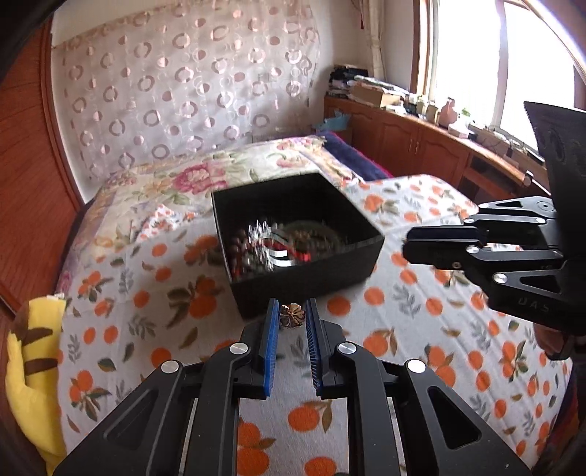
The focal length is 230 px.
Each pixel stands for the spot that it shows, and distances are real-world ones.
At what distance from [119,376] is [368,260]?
0.247 meters

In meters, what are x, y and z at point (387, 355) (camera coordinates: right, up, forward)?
(0.077, -0.087, 0.158)

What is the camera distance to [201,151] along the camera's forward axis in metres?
1.766

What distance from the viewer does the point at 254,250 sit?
190 mm

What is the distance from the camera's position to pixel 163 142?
1.540 metres

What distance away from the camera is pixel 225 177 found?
3.097ft

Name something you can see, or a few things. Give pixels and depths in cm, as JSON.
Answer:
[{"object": "square black open-top box", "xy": [304, 289], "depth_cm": 18.0}, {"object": "orange-print white bedsheet", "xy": [403, 330], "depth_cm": 17.3}]

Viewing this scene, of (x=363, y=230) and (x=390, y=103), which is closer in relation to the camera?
(x=363, y=230)

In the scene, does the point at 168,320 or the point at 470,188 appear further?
the point at 470,188

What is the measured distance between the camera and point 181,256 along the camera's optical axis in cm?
23.5

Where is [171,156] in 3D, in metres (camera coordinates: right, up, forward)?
(-1.069, 0.812, 1.656)

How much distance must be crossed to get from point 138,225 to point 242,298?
0.758 m

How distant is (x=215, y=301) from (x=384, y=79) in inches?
90.46

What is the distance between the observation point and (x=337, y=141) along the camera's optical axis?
4.084ft

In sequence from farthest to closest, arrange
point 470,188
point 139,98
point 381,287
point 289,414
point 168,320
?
point 139,98 > point 470,188 > point 381,287 > point 168,320 > point 289,414

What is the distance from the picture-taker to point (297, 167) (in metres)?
1.011

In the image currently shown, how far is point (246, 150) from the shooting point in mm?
1161

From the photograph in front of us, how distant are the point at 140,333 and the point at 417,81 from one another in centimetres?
220.5
